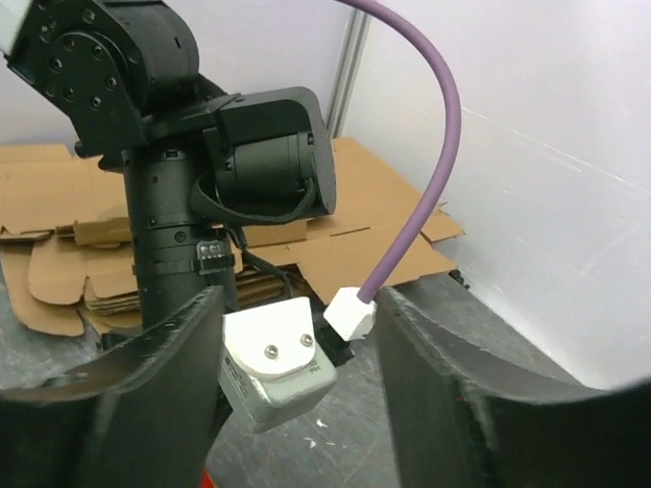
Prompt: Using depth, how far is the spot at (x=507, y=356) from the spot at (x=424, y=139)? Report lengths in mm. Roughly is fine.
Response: Around 379 mm.

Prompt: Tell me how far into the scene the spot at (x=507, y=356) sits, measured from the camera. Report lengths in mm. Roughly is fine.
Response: Estimated at 595 mm.

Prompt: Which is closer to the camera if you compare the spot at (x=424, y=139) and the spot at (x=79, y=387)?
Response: The spot at (x=79, y=387) is nearer.

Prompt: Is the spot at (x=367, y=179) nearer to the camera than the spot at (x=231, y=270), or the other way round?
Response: The spot at (x=231, y=270) is nearer.

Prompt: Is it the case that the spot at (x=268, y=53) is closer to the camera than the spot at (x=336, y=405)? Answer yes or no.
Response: No.

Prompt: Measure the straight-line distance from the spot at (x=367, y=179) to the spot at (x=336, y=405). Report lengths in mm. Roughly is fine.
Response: Straight line: 386 mm.

